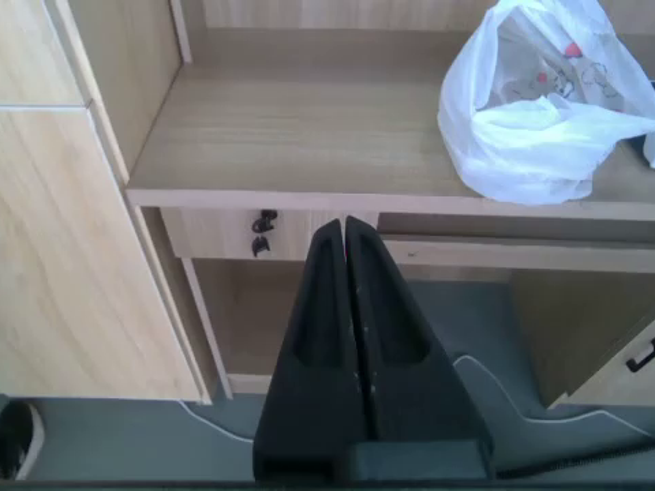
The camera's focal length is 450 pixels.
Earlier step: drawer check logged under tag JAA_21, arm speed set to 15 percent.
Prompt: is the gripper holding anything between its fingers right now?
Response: No, it's empty.

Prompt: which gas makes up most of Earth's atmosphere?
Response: Nitrogen.

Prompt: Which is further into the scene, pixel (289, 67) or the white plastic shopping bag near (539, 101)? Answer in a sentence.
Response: It would be pixel (289, 67).

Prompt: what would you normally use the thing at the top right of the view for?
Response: It's a plastic bag, normally used for carrying shopping or other items.

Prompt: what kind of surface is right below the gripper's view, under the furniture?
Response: A grey floor.

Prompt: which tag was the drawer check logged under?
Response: The drawer check was logged under tag JAA_21.

